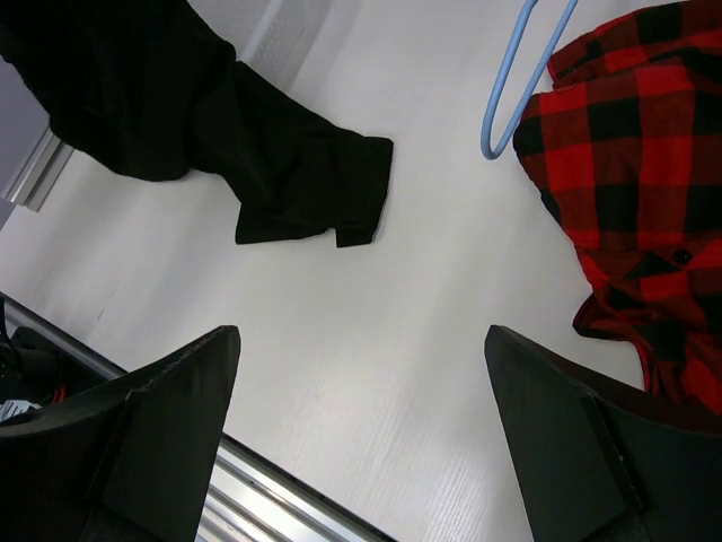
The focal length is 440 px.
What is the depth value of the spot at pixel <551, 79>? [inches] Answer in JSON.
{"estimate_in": 19.7}
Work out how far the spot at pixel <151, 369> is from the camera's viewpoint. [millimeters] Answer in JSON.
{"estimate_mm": 104}
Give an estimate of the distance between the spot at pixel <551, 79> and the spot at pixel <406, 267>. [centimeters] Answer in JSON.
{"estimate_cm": 27.2}
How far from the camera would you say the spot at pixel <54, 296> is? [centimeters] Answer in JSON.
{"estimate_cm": 62.7}
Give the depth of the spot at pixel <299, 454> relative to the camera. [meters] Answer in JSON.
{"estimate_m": 0.460}
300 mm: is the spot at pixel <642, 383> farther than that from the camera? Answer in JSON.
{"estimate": true}
